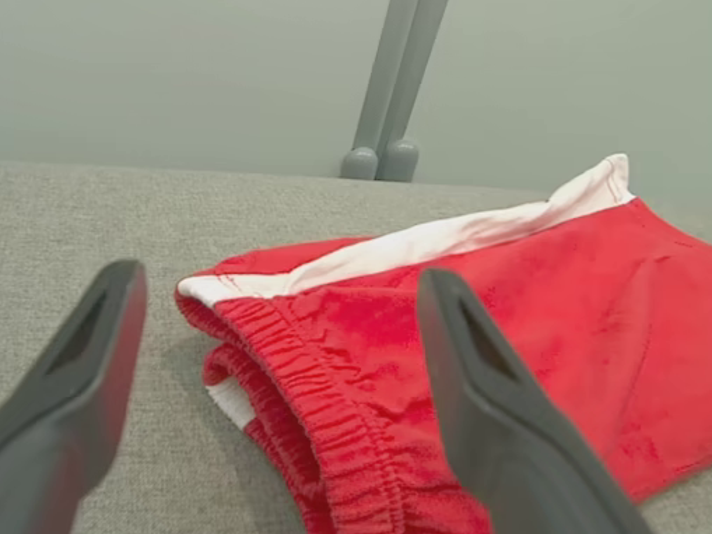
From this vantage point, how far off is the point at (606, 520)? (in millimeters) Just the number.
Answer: 69
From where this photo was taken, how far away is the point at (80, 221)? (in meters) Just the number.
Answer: 0.292
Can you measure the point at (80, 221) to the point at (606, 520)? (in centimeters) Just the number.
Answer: 27.1
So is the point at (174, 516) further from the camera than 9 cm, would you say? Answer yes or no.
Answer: Yes
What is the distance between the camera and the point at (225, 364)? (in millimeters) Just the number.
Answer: 217
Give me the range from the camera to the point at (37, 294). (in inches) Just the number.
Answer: 9.6
